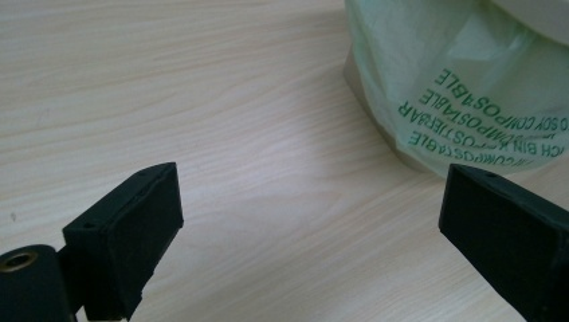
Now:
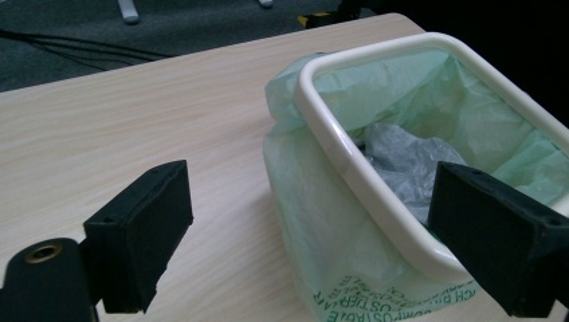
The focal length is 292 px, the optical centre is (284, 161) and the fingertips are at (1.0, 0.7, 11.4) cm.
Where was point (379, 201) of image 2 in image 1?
out of view
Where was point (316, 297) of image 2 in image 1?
[402, 108]
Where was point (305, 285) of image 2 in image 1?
[390, 101]
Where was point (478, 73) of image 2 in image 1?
out of view
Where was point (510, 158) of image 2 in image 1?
out of view
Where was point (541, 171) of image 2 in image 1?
out of view
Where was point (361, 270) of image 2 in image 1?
[464, 56]
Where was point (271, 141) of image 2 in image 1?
out of view
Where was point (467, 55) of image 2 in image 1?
out of view
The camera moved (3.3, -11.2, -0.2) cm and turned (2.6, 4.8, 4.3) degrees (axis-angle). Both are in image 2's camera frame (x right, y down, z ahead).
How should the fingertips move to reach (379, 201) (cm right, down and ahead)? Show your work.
Same point in image 1: out of view, so can't triangulate
Depth ~ 14.8 cm
Right of the camera = (x - centre x) * depth / focal length = (379 - 284) * 14.8 / 292 = 4.8 cm
Down from the camera = (y - centre y) * depth / focal length = (201 - 161) * 14.8 / 292 = 2.0 cm
From the fingertips = (right, down, depth) - fingertips = (4.8, 2.0, 14.8) - (1.0, 0.7, 11.4) = (3.8, 1.3, 3.4) cm
Between the fingers? no
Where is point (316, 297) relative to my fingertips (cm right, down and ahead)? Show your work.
Same point in image 1: (402, 108)
Lens distortion: small
Without the rotation = (402, 108) rotated by (-2.6, -4.8, -4.3) degrees = (370, 115)
Disparity in y = 115 - 297 = -182 px
Pixels from centre = 115 - 161 = -46 px
Depth = (focal length * move down - pixels from centre * move ahead) / disparity = (292 * (-11.2) - (-46) * (-0.2)) / (-182) = (-3270.4 - 9.2) / (-182) = -3279.6 / (-182) = 18.0 cm
Right of the camera = (x - centre x) * depth / focal length = (316 - 284) * 18.0 / 292 = 2.0 cm
Down from the camera = (y - centre y) * depth / focal length = (297 - 161) * 18.0 / 292 = 8.4 cm
From the fingertips = (right, down, depth) - fingertips = (2.0, 8.4, 18.0) - (1.0, 0.7, 11.4) = (1.0, 7.7, 6.6) cm
Between the fingers? no
